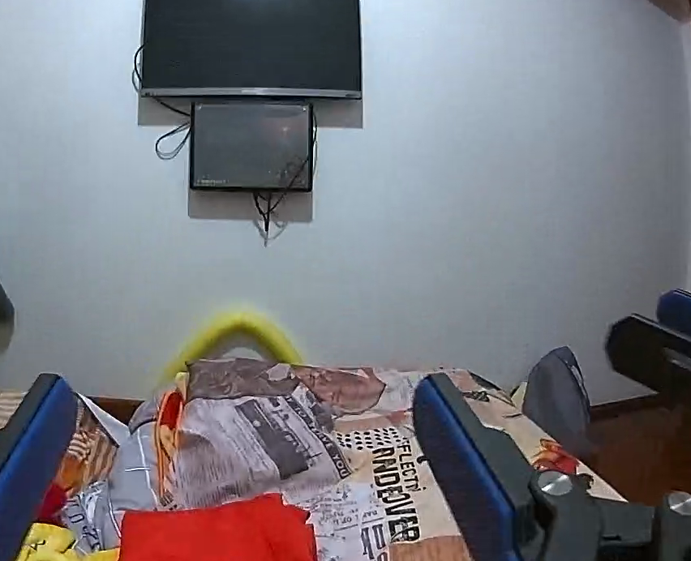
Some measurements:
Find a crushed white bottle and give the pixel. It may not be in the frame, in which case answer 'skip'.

skip

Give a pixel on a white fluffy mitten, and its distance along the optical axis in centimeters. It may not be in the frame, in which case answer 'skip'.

skip

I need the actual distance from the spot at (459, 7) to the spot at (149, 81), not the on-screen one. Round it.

approx. 116cm

